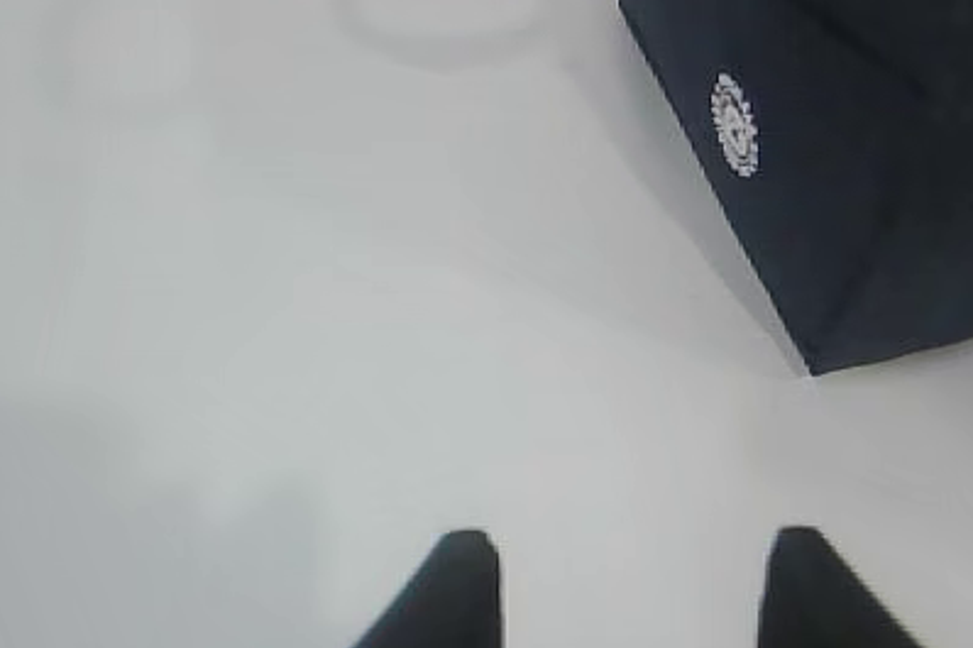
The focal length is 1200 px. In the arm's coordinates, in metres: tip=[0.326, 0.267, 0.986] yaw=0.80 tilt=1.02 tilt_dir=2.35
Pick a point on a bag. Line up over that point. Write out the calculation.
Bag: pixel (925, 45)
Where the gripper would land: below the image
Gap right in the image ~ 0.079 m
Gap up in the image ~ 0.188 m
Image right, in the arm's axes = (cos(yaw), sin(yaw)) = (cos(0.80), sin(0.80)) = (0.697, 0.717)
Image up, in the arm's axes = (-sin(yaw), cos(yaw)) = (-0.717, 0.697)
Move = gap right * image right + gap up * image up = 0.079 * (0.697, 0.717) + 0.188 * (-0.717, 0.697) = (-0.080, 0.188) m
New position = tip + move = (0.326, 0.267) + (-0.080, 0.188) = (0.246, 0.455) m
Length of the move = sqrt((-0.080)**2 + 0.188**2) = 0.204 m
Already lined up (within 0.02 m)? 0.204 >= 0.02, so no
